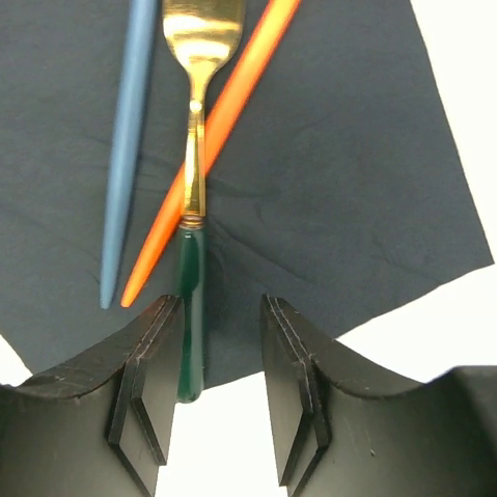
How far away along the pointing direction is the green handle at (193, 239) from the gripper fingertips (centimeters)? 1.8
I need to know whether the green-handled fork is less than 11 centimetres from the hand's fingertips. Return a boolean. true
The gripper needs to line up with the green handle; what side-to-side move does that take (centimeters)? 0.8 left
